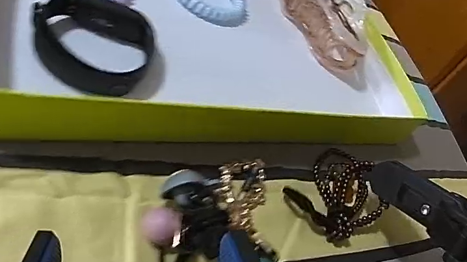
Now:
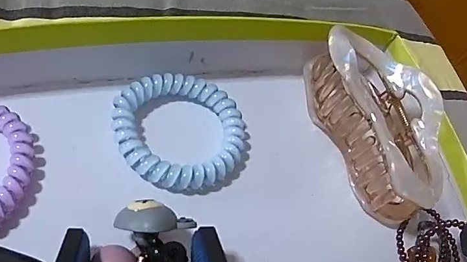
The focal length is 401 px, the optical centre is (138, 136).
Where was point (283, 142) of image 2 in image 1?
[267, 19]
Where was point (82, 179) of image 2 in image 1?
[156, 5]
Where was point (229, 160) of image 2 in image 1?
[237, 13]
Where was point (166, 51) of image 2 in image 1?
out of view
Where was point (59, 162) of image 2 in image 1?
out of view
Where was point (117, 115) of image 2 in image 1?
out of view
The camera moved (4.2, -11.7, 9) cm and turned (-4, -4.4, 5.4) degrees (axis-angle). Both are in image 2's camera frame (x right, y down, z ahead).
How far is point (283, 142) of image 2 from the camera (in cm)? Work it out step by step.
Match in image 1: (267, 19)
Lens distortion: too large to triangulate
Depth ≈ 16.9 cm
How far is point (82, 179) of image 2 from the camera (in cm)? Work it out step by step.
Match in image 1: (156, 5)
Lens distortion: too large to triangulate
Depth ≈ 14.6 cm
